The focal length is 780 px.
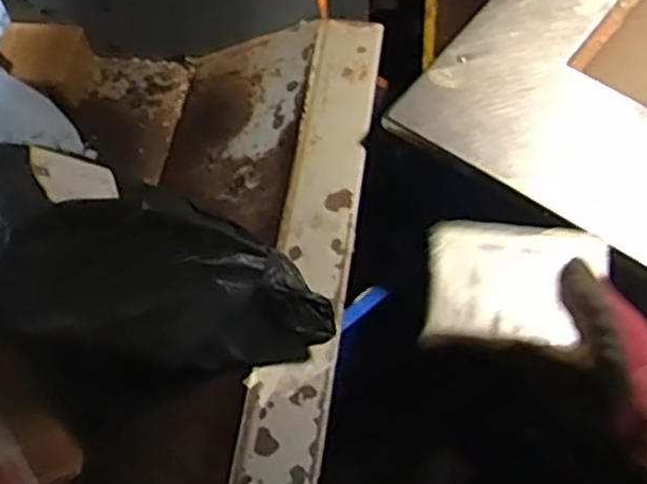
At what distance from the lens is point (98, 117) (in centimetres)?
92.9

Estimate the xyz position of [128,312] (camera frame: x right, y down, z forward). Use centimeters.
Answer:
(-15.0, 5.4, 59.5)

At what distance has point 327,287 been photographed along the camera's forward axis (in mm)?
707

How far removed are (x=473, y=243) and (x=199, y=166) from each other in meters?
0.36

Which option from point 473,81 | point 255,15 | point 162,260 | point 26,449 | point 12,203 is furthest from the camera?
point 255,15

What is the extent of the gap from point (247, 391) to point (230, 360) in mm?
29

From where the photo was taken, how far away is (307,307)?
630mm

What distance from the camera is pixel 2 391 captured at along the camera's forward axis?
2.139ft

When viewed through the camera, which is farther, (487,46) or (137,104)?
(137,104)

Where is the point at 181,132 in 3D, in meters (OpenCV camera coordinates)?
(-0.164, -0.127, 0.895)

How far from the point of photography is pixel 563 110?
733 millimetres

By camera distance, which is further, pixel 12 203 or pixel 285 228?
pixel 285 228

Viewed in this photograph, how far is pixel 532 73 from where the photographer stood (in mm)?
755

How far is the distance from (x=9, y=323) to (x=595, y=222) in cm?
47.7

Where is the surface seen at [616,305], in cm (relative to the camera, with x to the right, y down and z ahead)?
(20.7, 4.5, 55.0)

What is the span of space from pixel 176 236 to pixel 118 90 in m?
0.44

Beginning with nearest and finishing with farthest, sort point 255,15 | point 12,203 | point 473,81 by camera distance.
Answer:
point 12,203
point 473,81
point 255,15

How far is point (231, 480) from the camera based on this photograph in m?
0.62

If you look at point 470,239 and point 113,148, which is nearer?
point 470,239

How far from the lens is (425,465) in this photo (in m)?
1.46

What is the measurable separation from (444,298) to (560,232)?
3.98 inches

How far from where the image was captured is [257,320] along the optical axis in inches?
24.98

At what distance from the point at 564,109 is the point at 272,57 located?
32.8 cm
